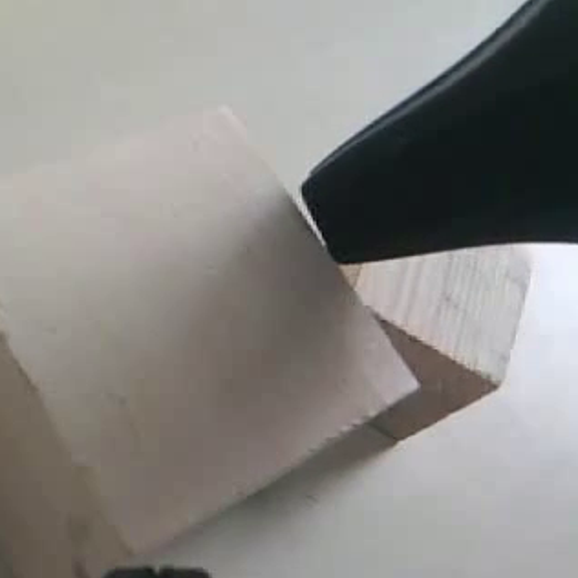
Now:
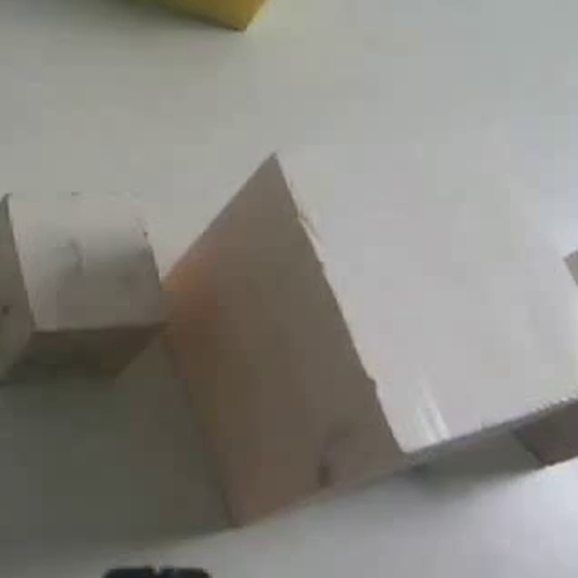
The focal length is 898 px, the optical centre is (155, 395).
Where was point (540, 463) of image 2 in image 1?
[392, 441]
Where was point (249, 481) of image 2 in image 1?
out of view
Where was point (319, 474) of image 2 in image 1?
[76, 572]
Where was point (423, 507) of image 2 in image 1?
[263, 531]
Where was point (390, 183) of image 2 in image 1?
[80, 209]
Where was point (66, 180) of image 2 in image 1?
out of view
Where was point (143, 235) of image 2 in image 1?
out of view
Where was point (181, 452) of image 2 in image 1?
out of view
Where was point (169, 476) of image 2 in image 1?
out of view
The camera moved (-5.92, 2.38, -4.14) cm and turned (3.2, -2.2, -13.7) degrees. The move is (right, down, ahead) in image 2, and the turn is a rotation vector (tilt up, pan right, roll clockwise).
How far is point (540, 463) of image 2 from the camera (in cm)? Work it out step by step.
Same point in image 1: (392, 441)
Lens distortion: small
Without the rotation = (392, 441) rotated by (-3.2, 2.2, 13.7) degrees = (407, 552)
Parallax in x = 407 - 540 = -133 px
Pixels from centre = 407 - 155 = 252 px
Depth = (focal length × move right - pixels from centre × move ahead) / parallax = (898 × (-5.92) - 252 × (-4.14)) / (-133) = (-5316.16 - (-1043.28)) / (-133) = -4272.88 / (-133) = 32.1 cm
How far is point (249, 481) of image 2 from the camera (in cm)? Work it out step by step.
Same point in image 1: out of view, so can't triangulate
Estimated depth ≈ 25.5 cm
